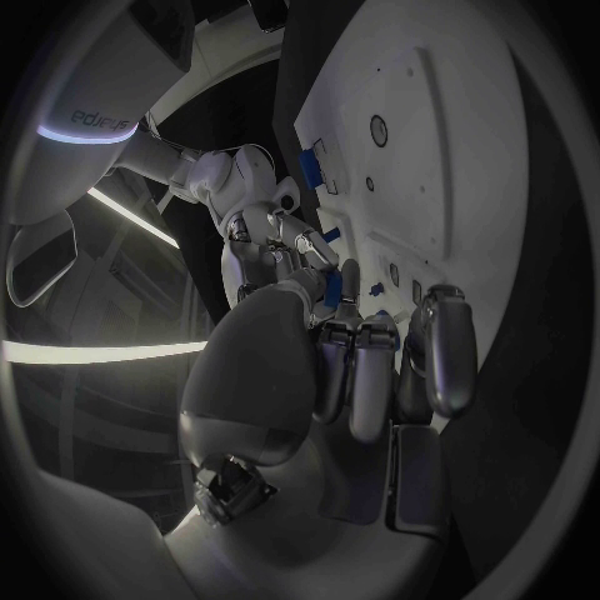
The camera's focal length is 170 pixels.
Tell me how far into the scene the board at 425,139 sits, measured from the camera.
Somewhere near 0.069 m.
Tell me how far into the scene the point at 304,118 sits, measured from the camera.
Somewhere near 0.237 m.
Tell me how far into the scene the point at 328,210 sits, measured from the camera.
Somewhere near 0.329 m.
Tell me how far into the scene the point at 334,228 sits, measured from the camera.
Somewhere near 0.314 m.
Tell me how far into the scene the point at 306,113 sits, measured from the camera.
Somewhere near 0.220 m.
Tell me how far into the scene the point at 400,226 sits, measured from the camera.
Somewhere near 0.134 m.
